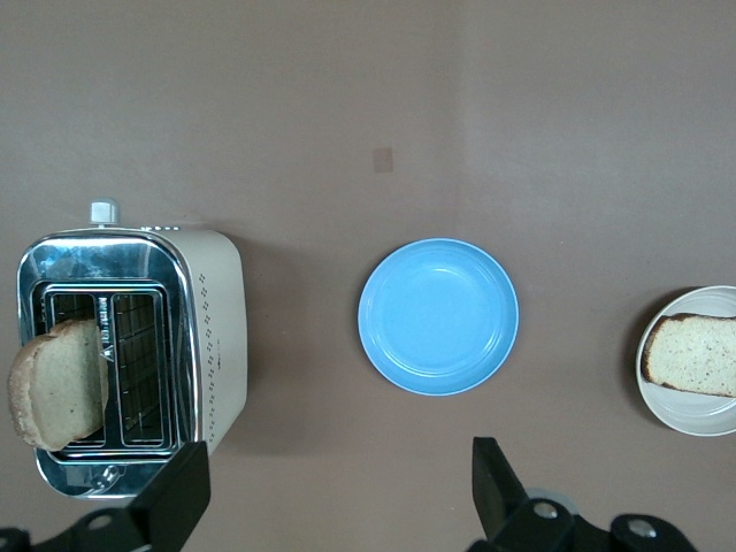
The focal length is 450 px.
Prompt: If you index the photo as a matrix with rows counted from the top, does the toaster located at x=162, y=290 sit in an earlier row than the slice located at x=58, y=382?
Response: yes

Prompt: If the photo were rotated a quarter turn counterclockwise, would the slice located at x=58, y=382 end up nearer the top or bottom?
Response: bottom

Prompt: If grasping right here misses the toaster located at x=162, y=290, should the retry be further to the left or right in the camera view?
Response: left

